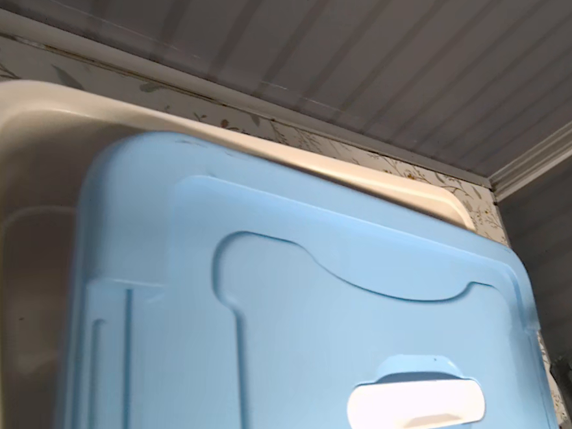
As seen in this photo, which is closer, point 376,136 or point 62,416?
point 62,416

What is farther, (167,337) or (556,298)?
(556,298)

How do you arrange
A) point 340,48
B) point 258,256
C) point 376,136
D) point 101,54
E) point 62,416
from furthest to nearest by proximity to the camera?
point 376,136 > point 340,48 > point 101,54 > point 258,256 > point 62,416

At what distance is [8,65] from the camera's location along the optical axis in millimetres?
416

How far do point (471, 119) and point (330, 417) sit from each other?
0.606 meters

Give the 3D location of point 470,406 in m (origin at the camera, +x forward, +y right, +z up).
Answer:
(0.239, 0.112, -0.110)

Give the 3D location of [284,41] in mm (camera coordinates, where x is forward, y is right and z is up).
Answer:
(520, 7, 172)

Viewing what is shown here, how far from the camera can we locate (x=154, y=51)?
0.515m

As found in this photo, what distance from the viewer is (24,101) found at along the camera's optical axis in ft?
0.688

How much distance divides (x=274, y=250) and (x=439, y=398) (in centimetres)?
12.1

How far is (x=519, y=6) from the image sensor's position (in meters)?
0.502

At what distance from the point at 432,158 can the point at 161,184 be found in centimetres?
64.3

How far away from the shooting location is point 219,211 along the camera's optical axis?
20.7cm

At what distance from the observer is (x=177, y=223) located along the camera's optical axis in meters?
0.192

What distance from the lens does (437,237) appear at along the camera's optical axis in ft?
0.957

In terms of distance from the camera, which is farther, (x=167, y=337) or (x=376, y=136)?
(x=376, y=136)

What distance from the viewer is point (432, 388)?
22.5cm

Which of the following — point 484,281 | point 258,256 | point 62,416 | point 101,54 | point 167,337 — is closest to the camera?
point 62,416

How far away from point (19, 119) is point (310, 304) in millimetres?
133

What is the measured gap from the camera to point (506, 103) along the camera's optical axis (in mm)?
652

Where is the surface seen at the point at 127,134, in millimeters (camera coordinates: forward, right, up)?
(233, -68, 32)

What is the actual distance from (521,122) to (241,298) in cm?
68.5

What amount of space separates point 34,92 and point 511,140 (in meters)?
0.733
